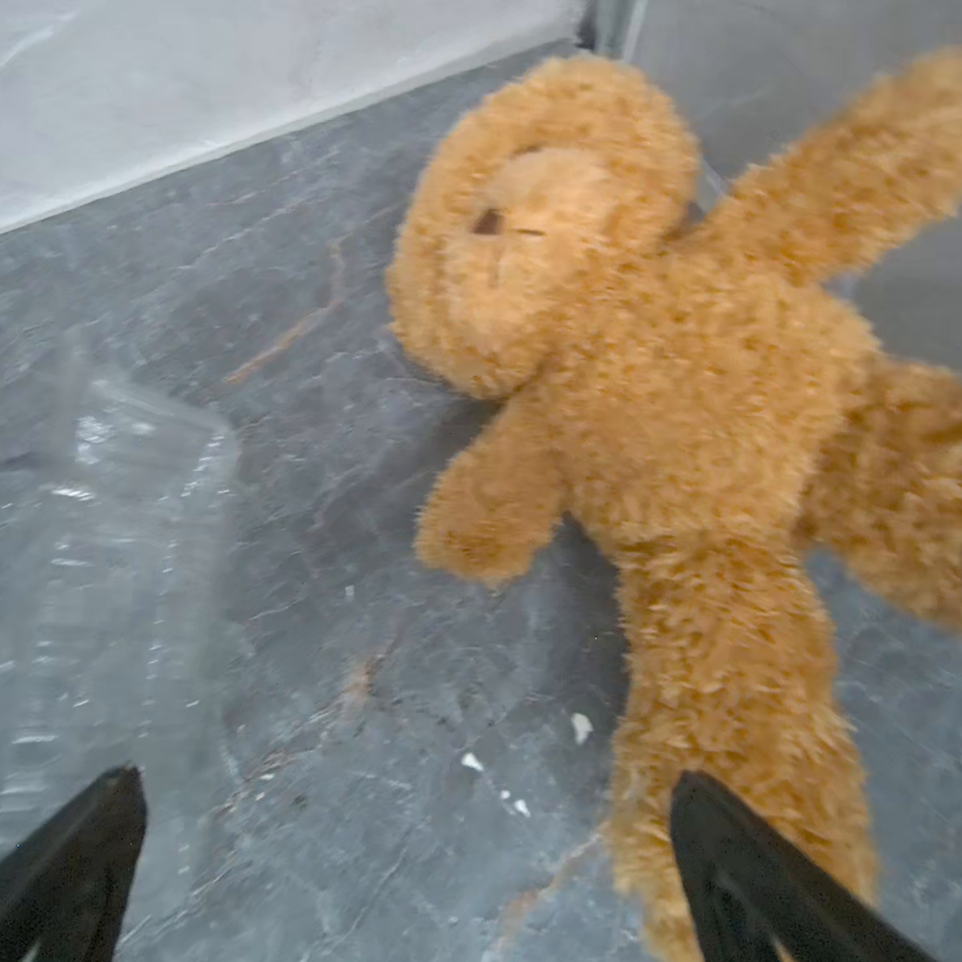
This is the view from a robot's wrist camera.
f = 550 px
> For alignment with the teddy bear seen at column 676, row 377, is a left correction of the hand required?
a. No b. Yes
a.
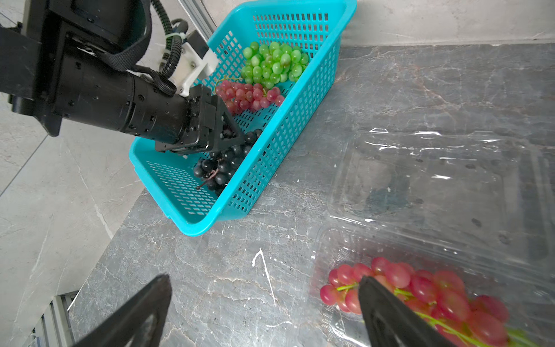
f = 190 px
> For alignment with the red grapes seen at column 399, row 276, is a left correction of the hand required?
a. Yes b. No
b.
